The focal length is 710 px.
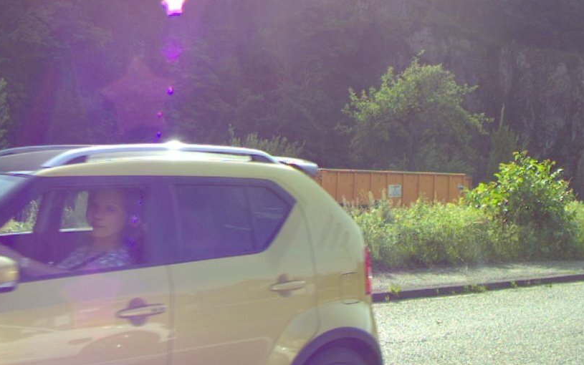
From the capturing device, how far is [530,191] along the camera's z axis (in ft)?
47.8

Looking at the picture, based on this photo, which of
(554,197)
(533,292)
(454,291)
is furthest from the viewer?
(554,197)

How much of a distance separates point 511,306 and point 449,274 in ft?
12.9

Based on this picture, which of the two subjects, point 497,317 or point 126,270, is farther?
point 497,317

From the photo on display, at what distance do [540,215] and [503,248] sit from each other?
169 cm

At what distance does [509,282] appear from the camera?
31.8 ft

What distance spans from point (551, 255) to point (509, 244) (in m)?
0.92

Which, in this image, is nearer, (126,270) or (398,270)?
(126,270)

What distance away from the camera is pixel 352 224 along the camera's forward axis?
4.43 meters

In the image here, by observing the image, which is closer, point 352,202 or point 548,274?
point 352,202

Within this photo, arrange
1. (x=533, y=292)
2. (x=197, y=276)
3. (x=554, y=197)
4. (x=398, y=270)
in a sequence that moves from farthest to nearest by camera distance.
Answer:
(x=554, y=197) → (x=533, y=292) → (x=398, y=270) → (x=197, y=276)

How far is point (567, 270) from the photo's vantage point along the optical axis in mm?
10990

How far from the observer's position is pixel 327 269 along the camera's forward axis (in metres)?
3.68

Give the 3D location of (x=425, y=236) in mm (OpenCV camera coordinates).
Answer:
(751, 303, 4368)

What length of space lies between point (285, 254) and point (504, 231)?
1051 centimetres

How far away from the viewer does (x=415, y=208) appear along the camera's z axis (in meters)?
4.36

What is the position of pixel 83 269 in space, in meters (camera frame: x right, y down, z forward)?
(-0.86, 0.35, 2.83)

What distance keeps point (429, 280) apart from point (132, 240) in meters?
1.87

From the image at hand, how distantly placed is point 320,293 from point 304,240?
0.26 metres

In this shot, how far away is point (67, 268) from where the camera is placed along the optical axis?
2.84 meters

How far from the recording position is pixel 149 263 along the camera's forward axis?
301 cm

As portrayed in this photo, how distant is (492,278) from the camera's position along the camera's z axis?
387 inches

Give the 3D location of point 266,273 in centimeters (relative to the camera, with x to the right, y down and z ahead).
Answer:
(-13, 42, 345)
